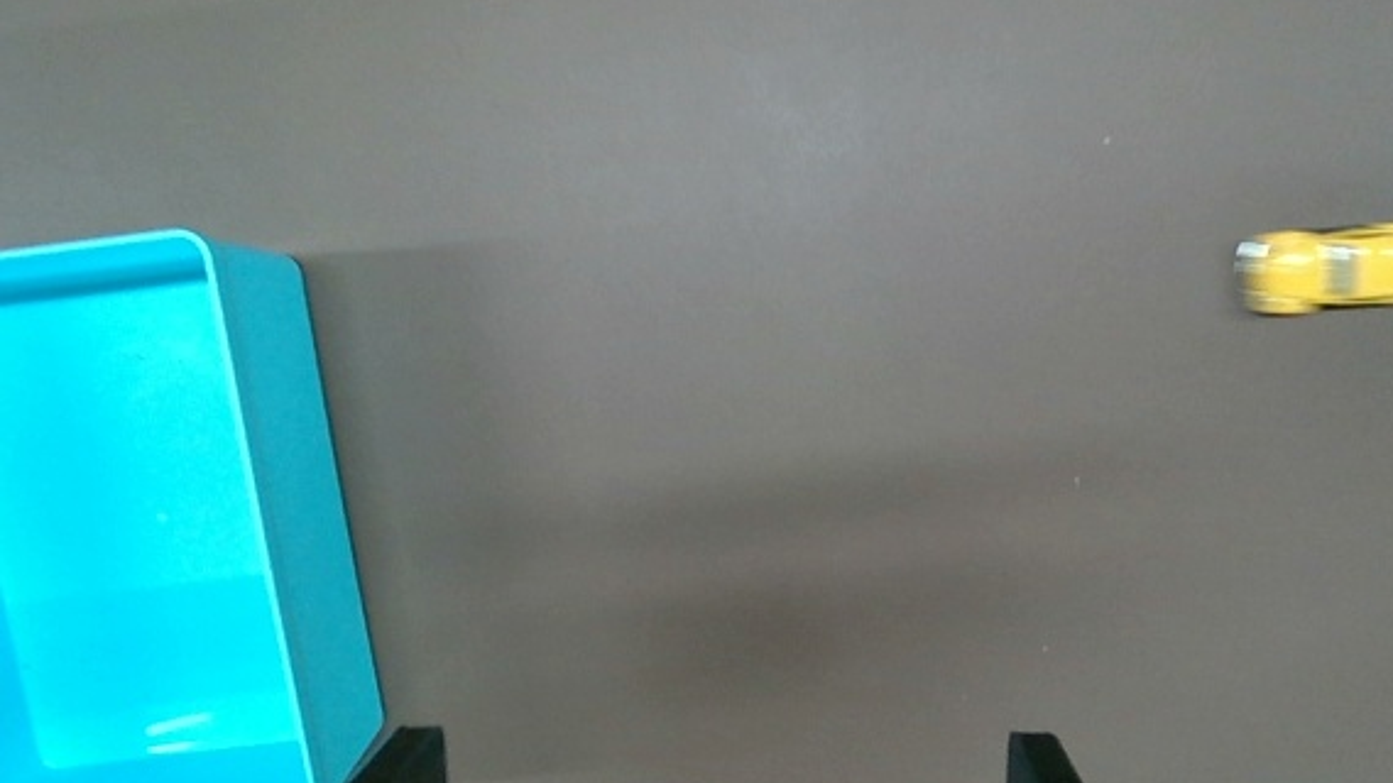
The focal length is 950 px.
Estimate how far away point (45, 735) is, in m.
0.592
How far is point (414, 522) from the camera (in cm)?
57.7
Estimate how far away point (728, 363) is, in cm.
56.2
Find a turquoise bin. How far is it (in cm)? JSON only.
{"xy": [192, 698], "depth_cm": 59.0}
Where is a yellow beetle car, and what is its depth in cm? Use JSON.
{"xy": [1298, 270], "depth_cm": 54.5}
